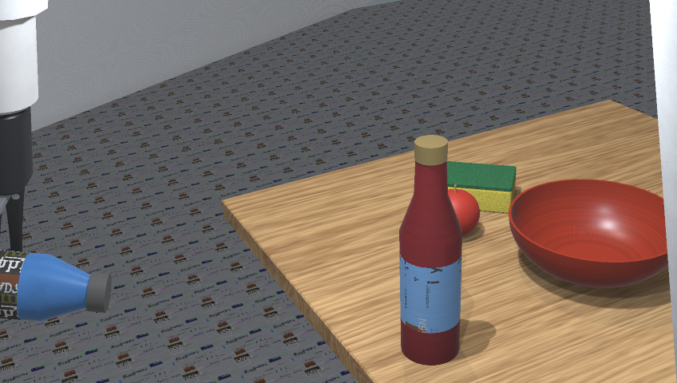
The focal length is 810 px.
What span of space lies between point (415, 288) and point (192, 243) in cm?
223.2

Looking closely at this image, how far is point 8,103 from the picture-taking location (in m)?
0.51

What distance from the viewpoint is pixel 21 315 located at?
59.2cm

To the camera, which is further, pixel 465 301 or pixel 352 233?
pixel 352 233

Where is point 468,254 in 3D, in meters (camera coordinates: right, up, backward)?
(0.159, -0.078, -0.990)

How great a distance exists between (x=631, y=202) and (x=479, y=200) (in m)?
0.19

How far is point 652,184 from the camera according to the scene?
1.13 m

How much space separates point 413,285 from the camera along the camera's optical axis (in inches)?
30.39

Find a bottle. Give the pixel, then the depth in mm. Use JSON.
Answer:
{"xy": [430, 261], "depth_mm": 752}

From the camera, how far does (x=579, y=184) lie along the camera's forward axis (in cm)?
101.3

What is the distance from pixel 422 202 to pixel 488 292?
22.3 cm

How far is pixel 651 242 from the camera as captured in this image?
0.96 metres

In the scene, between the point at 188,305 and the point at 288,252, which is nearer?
the point at 288,252

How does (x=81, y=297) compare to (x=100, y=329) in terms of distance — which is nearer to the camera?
(x=81, y=297)

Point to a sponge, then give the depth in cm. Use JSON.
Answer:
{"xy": [484, 183], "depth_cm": 107.2}

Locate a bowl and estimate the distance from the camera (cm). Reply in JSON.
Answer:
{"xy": [591, 231], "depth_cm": 100.3}

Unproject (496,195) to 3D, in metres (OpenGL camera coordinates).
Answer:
(0.209, -0.006, -1.068)

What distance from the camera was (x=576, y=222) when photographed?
1.01 m

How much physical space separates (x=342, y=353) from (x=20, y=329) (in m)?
1.93

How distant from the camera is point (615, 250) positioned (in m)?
0.97
